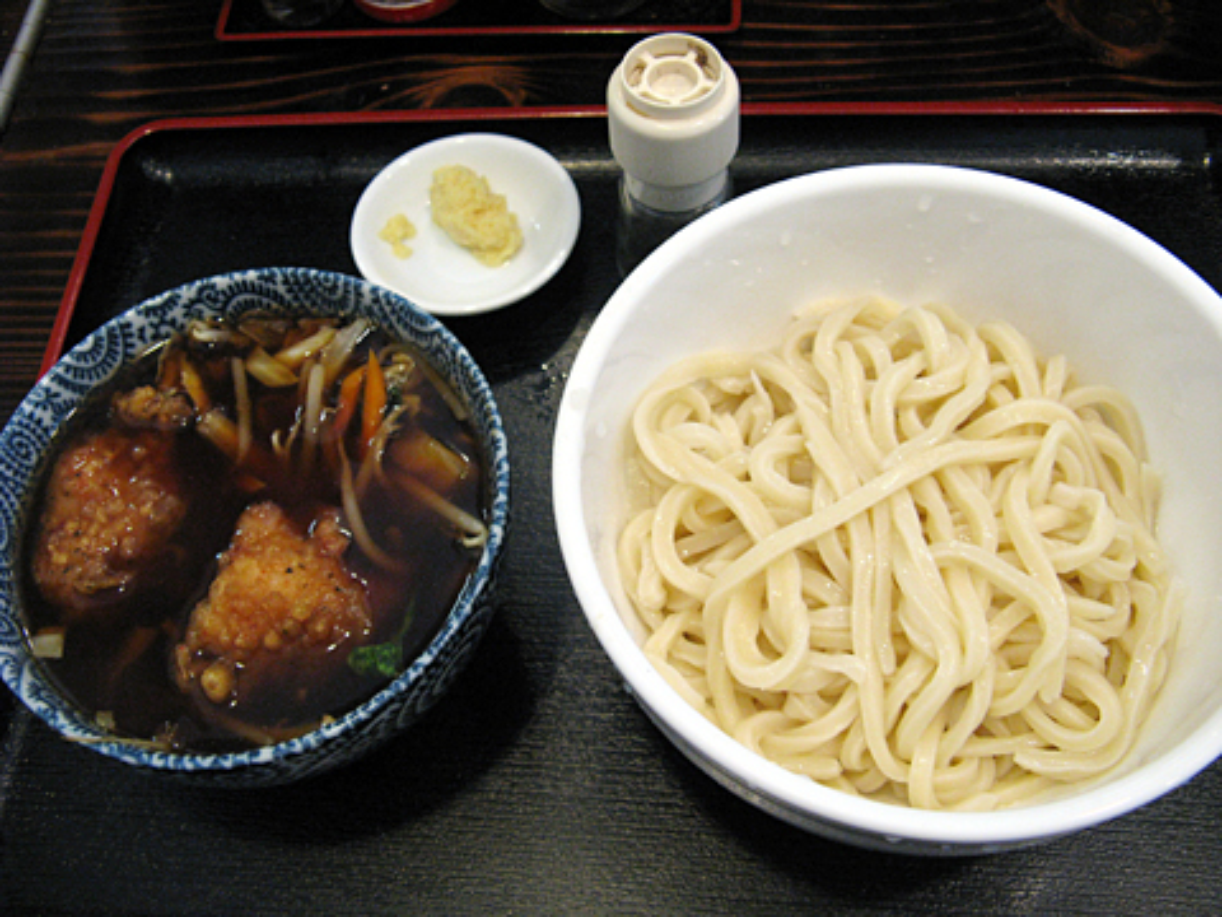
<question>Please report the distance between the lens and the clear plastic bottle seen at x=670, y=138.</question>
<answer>34.6 centimeters</answer>
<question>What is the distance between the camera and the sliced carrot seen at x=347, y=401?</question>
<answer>35.0 centimeters</answer>
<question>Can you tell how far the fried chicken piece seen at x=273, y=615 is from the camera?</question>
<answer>30.9 centimeters</answer>
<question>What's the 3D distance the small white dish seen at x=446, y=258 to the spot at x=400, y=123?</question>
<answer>5.9 centimeters</answer>
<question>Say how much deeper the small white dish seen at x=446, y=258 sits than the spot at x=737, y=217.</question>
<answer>11.8 centimeters</answer>
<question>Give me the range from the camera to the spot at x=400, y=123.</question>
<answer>44.1 centimeters</answer>
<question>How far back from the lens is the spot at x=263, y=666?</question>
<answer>31.0 centimeters</answer>
